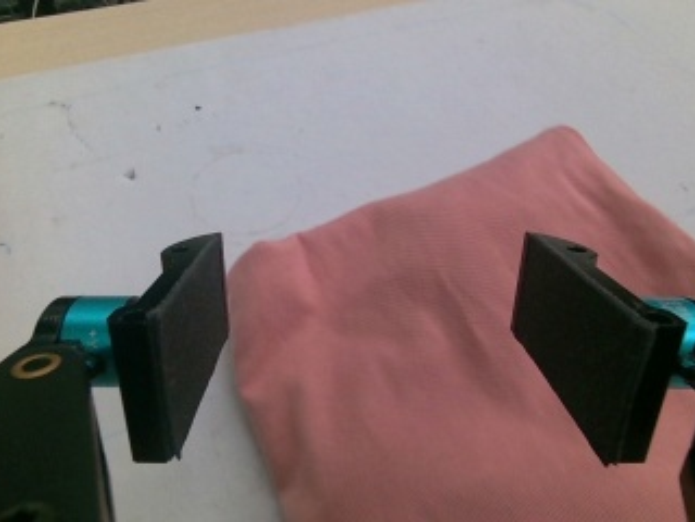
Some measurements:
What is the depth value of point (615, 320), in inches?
Approx. 3.1 inches
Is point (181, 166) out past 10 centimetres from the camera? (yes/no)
Yes
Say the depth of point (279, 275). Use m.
Approx. 0.180 metres
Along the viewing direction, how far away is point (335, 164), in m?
Approx. 0.227 metres
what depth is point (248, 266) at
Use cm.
Approx. 18.0 centimetres
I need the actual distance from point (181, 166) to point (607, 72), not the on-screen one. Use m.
Approx. 0.251 metres
